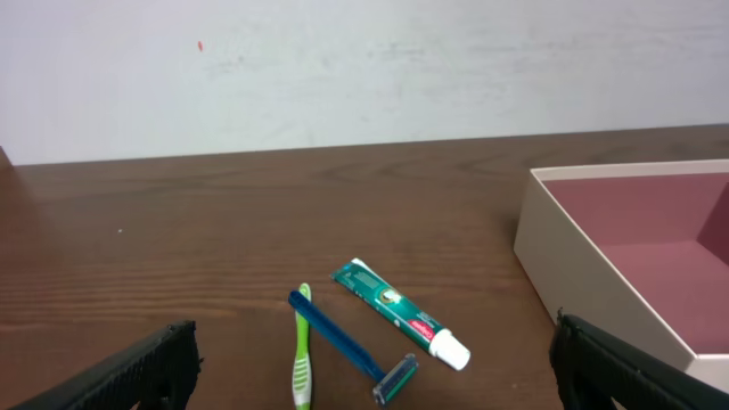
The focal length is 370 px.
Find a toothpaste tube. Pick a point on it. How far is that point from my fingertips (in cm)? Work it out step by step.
Where the fingertips would meet: pixel (363, 336), depth ≈ 9.5 cm
Toothpaste tube: pixel (355, 275), depth ≈ 33.3 cm
Ahead = object depth − fingertip depth = 33.3 − 9.5 = 23.8 cm
Right of the fingertips ≈ -0.9 cm
Down from the fingertips ≈ 2.9 cm
Distance = √(ahead² + right² + down²) = √(23.8² + (-0.9)² + 2.9²) = 24.0 cm
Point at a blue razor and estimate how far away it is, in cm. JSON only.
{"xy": [391, 380], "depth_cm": 24.7}
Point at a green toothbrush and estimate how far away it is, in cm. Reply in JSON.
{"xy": [302, 363], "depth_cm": 25.5}
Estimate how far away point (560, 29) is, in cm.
53.3
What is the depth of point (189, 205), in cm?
47.6
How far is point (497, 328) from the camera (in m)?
0.294
